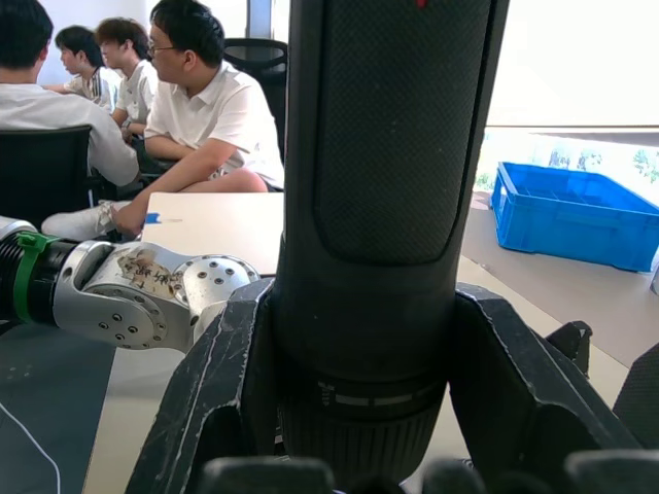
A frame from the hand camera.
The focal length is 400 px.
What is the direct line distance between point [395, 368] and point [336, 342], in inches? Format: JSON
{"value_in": 0.5}

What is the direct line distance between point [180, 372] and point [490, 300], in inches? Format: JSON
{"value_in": 2.2}

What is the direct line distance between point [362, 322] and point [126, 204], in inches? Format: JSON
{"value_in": 49.7}

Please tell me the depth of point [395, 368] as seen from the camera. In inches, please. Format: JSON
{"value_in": 2.9}

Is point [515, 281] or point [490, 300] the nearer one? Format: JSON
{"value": "point [490, 300]"}

